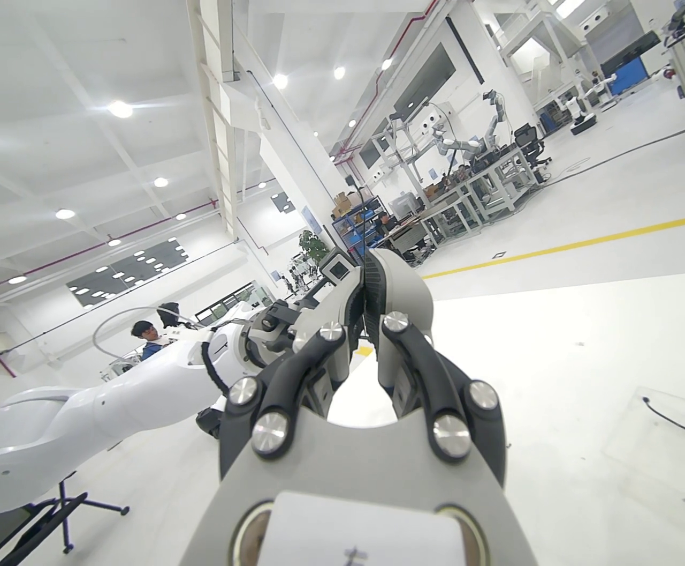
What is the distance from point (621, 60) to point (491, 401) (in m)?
8.975

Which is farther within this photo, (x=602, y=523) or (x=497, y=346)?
(x=497, y=346)

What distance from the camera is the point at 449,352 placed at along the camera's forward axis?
1.791ft

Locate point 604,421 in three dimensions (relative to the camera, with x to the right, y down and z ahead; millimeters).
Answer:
(284, 184, 279)

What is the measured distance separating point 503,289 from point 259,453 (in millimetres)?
2246

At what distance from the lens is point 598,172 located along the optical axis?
9.922 ft

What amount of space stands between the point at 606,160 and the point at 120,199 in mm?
8909

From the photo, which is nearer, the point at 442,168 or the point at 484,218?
the point at 484,218

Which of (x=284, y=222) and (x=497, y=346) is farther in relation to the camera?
(x=284, y=222)

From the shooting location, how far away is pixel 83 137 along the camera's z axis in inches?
154.49

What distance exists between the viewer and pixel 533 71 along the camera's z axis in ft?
18.851

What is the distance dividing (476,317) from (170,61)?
5.944 metres

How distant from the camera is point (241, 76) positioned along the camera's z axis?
14.389ft

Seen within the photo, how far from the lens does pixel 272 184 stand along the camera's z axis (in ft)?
22.922

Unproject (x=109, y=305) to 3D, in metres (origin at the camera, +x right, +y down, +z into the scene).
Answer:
(-5.966, 0.966, 5.624)

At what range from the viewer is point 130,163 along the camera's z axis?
4.765 metres

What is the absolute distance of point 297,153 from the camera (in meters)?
4.967
